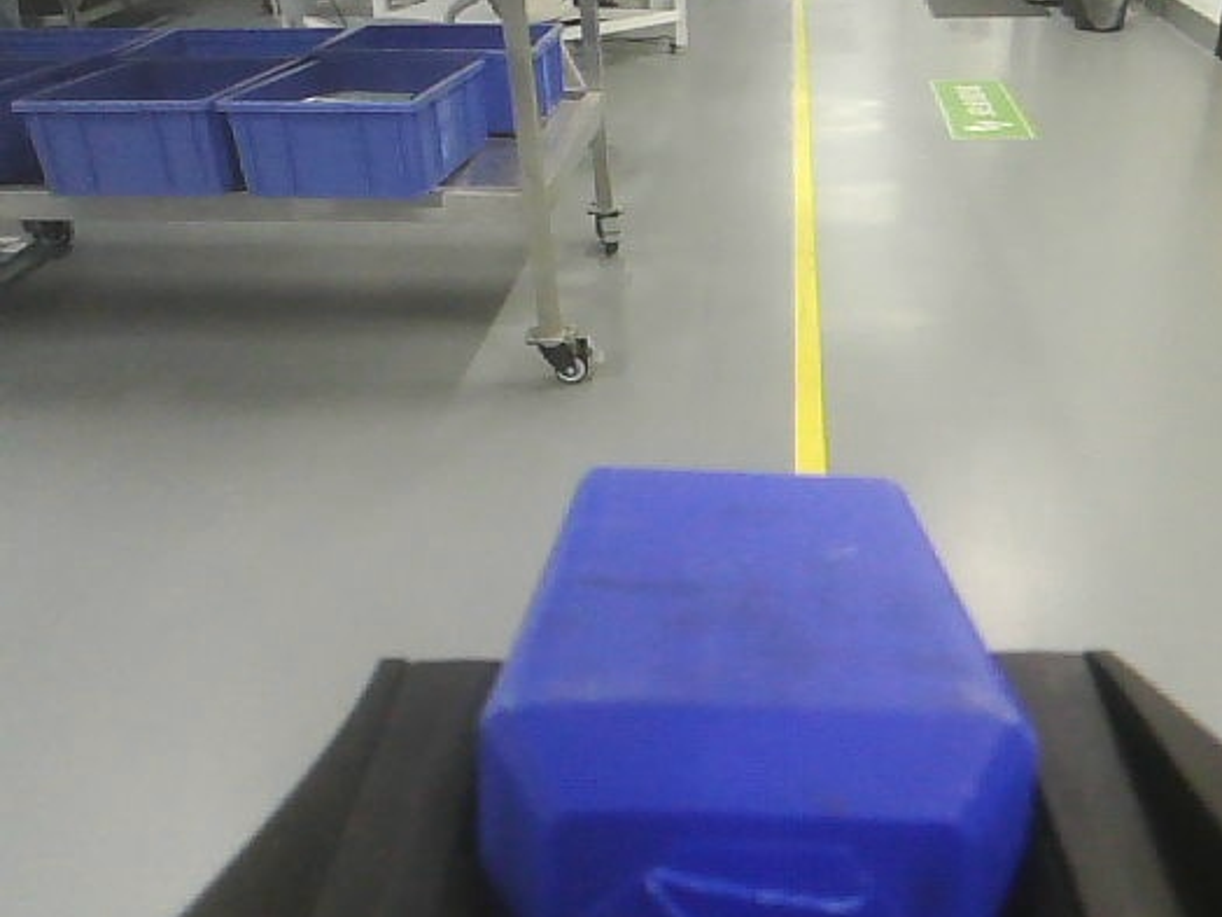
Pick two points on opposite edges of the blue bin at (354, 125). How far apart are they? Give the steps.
True span ≈ 46.4 cm
Edges: (232, 125), (483, 125)
Span in the image = 483 - 232 = 251 px
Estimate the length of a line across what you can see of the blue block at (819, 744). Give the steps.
True span ≈ 4.0 cm
Edges: (481, 744), (1034, 744)
Span in the image = 1034 - 481 = 553 px
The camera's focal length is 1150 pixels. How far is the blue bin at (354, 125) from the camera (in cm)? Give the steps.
Distance = focal length · true span / span in the image = 1150 · 46.4 / 251 = 212.6 cm
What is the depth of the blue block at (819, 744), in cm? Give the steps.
Distance = focal length · true span / span in the image = 1150 · 4.0 / 553 = 8.3 cm
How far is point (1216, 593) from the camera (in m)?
1.687
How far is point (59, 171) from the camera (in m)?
2.034
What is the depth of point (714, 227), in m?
3.009
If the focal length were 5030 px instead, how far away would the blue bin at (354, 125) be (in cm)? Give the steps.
Distance = focal length · true span / span in the image = 5030 · 46.4 / 251 = 929.8 cm
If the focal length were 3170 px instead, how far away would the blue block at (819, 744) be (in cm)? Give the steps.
Distance = focal length · true span / span in the image = 3170 · 4.0 / 553 = 22.9 cm
